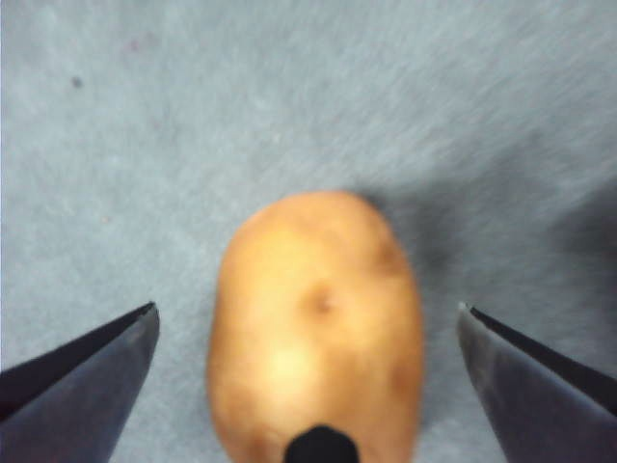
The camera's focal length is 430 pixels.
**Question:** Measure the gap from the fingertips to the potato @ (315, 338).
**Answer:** Right now, the potato @ (315, 338) is 2.7 centimetres from the gripper tips.

